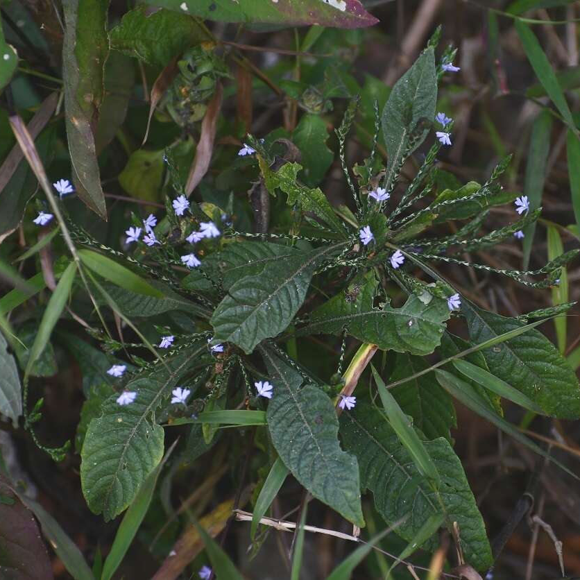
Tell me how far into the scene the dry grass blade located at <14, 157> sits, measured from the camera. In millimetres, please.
That's 601 mm.

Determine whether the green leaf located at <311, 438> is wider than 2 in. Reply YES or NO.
NO

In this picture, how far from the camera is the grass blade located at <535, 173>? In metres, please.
0.683 m or so.

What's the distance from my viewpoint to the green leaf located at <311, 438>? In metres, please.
It's 0.540 m away.

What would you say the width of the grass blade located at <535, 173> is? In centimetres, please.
Probably around 1.1 cm.

